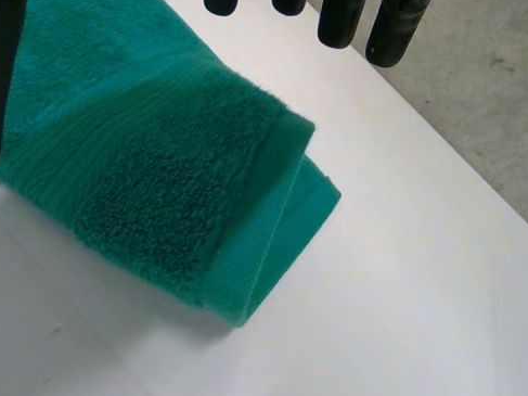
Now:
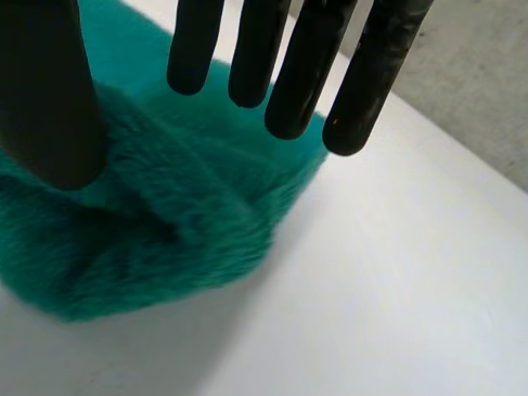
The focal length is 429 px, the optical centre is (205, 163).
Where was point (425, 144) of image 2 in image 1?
[347, 77]
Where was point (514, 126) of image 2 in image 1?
[433, 66]
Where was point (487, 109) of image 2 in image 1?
[412, 48]
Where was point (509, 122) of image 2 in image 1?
[429, 62]
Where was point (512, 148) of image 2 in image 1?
[429, 87]
